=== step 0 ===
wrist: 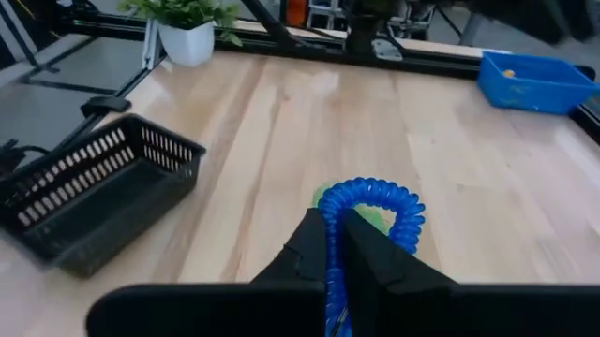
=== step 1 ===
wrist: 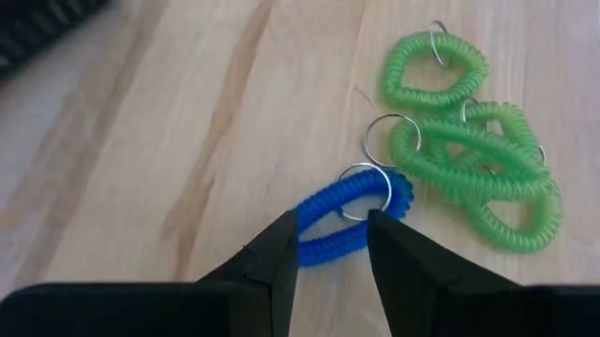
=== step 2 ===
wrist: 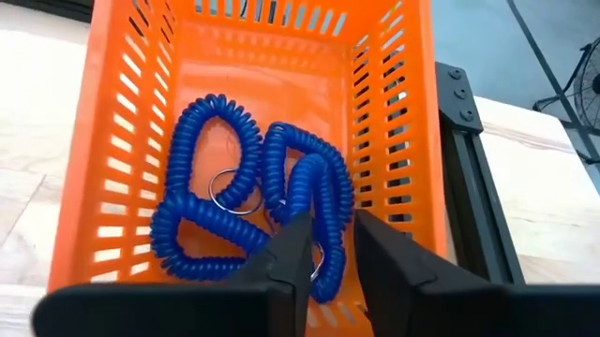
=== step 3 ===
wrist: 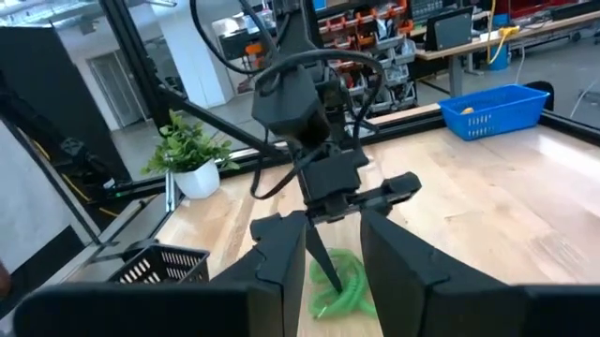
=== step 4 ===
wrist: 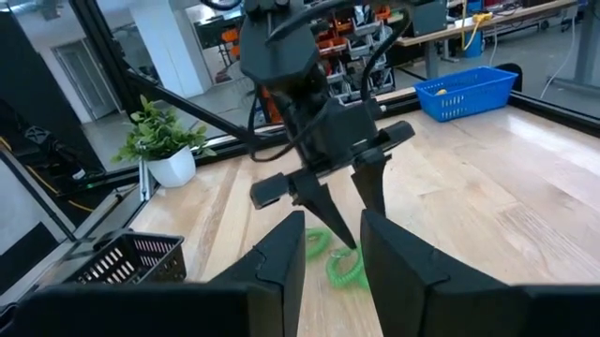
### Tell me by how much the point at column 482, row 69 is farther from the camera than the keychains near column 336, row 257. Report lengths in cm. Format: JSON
{"result_cm": 28.0}

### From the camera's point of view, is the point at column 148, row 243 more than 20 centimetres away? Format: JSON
{"result": true}

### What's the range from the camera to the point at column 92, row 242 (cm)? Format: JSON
{"result_cm": 225.0}

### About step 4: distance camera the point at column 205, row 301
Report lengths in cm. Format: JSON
{"result_cm": 3.5}

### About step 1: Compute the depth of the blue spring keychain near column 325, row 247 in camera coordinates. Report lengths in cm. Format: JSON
{"result_cm": 12.0}

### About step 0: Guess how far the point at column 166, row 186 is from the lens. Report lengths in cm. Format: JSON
{"result_cm": 27.1}

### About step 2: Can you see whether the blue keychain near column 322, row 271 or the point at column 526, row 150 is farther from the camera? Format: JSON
{"result": "point at column 526, row 150"}

